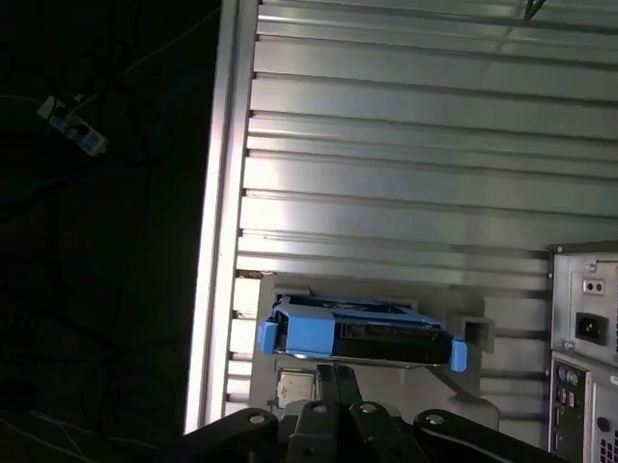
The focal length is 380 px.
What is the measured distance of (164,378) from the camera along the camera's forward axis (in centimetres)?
117.5

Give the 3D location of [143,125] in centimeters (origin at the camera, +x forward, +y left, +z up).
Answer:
(120.9, 52.8, 35.3)

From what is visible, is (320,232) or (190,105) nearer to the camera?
(320,232)

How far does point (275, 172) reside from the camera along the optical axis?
1.240ft

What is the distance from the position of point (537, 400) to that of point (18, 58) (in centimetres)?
158.2

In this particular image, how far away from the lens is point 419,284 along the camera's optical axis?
375 millimetres

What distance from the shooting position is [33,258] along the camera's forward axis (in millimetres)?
1165

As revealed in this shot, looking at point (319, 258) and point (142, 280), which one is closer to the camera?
point (319, 258)

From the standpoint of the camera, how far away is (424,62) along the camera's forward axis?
0.388 m

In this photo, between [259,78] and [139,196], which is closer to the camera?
[259,78]

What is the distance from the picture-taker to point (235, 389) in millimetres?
365

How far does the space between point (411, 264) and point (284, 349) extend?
0.660 ft

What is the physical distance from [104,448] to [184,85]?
1166 millimetres

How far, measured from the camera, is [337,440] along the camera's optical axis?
0.093m

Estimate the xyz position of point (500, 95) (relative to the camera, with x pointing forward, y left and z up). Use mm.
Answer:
(387, -196, 144)

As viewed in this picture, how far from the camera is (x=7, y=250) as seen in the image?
1160mm

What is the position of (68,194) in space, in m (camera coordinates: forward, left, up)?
(1.183, 0.753, 0.132)

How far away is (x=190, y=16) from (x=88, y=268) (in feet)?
2.865

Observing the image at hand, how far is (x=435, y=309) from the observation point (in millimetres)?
368

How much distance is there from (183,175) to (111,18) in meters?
0.565

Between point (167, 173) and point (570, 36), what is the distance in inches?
42.74
